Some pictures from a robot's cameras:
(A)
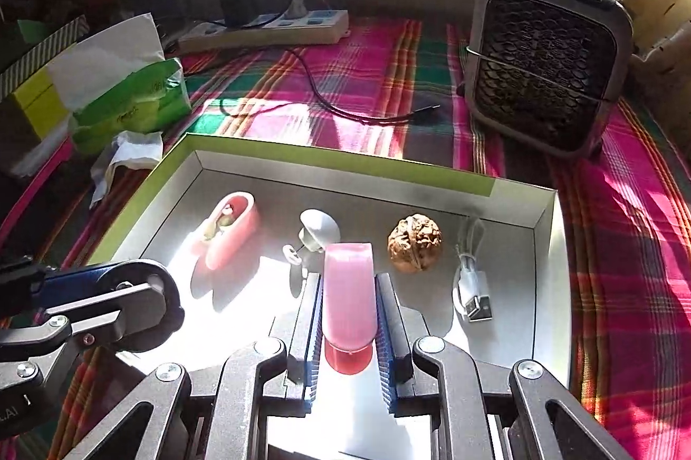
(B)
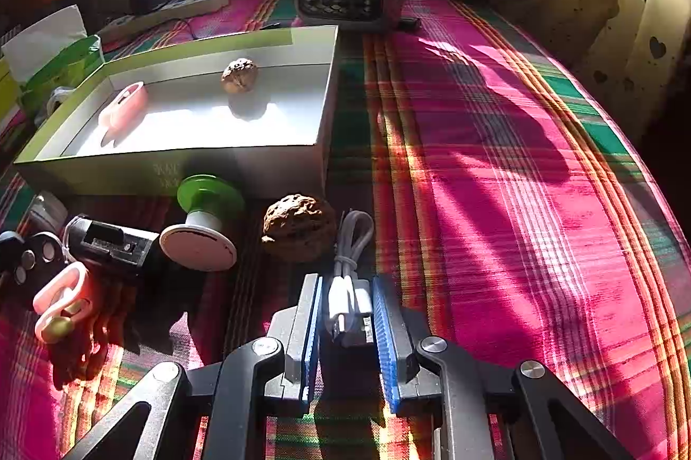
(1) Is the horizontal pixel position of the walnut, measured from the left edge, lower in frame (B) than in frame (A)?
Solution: Yes
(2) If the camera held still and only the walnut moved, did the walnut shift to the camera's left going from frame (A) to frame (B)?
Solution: Yes
